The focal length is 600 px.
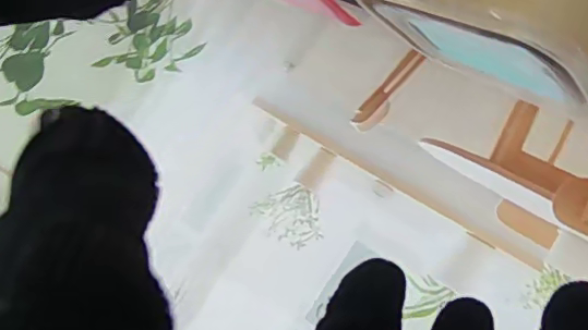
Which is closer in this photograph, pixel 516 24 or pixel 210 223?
pixel 516 24

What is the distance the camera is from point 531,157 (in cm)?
54.6

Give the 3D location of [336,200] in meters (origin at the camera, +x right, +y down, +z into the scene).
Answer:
(0.050, 0.040, 0.662)

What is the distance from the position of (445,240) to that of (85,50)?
647 millimetres

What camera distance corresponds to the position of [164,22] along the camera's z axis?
90.6cm

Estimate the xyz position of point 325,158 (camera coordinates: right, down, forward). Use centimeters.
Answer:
(3.9, -0.8, 68.8)

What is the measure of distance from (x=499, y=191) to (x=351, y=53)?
0.858ft

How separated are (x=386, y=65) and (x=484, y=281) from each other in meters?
0.28

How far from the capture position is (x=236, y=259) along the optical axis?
2.313ft

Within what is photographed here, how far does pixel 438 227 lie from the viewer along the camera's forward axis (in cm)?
58.4

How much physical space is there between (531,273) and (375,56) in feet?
1.04

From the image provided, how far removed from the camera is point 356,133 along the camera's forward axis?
0.68 meters

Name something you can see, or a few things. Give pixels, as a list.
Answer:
- teal-centred clear lid (507, 16)

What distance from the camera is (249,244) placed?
703mm

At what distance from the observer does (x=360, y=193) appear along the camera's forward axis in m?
0.65

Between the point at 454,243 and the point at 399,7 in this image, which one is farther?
the point at 454,243

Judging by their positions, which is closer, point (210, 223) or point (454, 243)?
point (454, 243)

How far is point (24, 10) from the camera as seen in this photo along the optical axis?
10.05 inches
